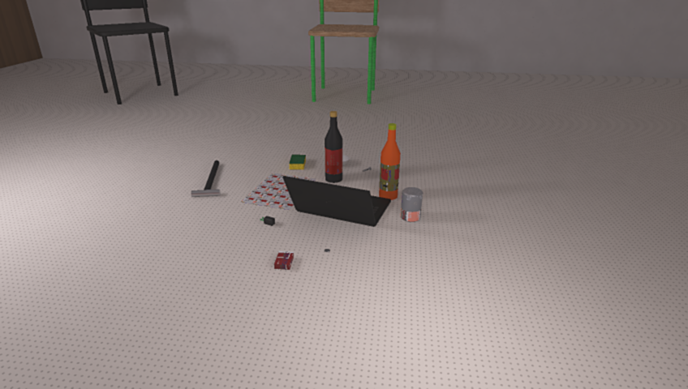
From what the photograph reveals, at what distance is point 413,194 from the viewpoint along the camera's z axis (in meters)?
1.57

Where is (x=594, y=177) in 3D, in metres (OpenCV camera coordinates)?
(1.112, -0.078, 1.981)

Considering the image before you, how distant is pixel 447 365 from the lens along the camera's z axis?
3.392 ft

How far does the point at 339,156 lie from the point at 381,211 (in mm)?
337

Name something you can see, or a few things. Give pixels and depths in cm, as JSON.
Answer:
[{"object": "sponge", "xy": [297, 162], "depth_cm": 201.8}, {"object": "box", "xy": [284, 260], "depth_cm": 136.7}, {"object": "hammer", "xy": [208, 184], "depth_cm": 183.2}, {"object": "bottle", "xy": [333, 151], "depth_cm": 184.4}]

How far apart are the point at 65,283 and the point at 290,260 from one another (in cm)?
65.2

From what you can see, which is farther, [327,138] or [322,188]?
[327,138]

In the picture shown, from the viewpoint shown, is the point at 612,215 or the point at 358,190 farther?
the point at 612,215

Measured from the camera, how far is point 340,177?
6.266 feet

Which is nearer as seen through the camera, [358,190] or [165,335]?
[165,335]

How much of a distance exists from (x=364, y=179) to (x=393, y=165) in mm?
263

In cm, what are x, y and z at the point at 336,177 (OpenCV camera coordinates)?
(-3.3, -7.1, 190.0)

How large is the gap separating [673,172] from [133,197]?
7.747ft

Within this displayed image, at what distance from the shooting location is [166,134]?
2440 mm

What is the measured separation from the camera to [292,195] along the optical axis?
160.4 cm

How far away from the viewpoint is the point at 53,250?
4.727ft

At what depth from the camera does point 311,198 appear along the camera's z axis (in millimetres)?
1579

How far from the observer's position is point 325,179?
1927 mm
